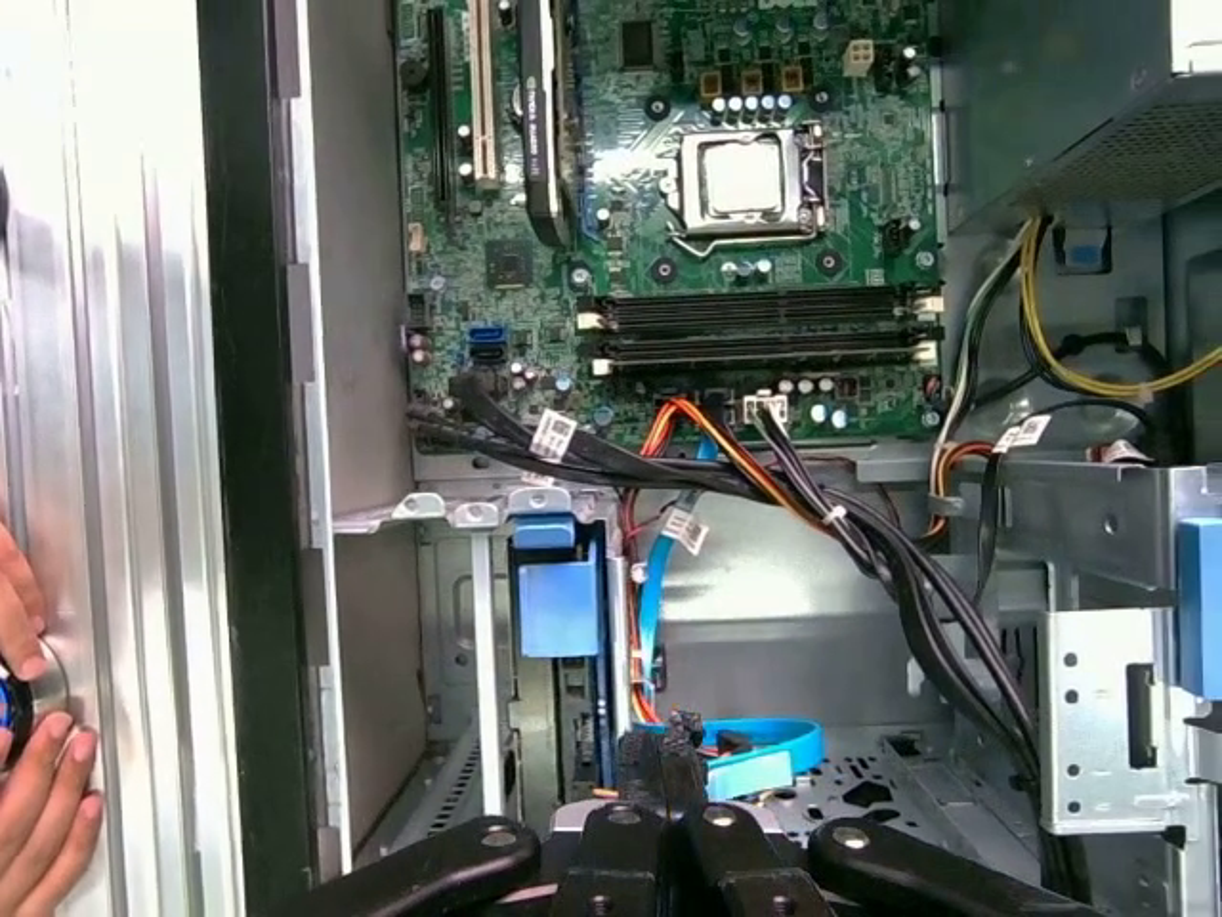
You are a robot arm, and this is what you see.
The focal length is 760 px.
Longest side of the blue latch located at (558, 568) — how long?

40mm.

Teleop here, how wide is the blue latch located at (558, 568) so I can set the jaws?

23mm.

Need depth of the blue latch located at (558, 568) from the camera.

211mm.

